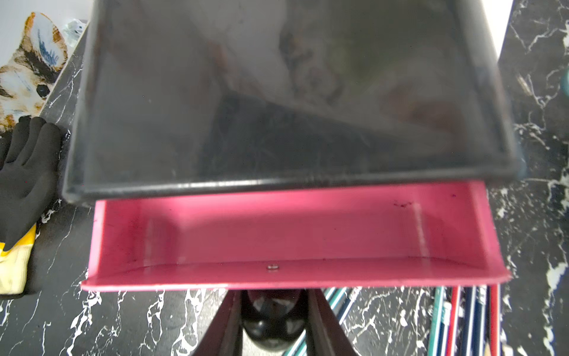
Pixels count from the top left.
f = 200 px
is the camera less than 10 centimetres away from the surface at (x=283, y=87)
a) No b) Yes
b) Yes
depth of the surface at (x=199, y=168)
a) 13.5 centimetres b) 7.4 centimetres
b) 7.4 centimetres
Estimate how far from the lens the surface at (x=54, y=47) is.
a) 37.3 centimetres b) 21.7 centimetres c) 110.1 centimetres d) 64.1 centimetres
a) 37.3 centimetres
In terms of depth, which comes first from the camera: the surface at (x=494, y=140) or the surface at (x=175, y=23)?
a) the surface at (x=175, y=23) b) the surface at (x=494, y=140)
b) the surface at (x=494, y=140)
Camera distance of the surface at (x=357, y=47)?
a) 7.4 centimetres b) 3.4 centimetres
a) 7.4 centimetres
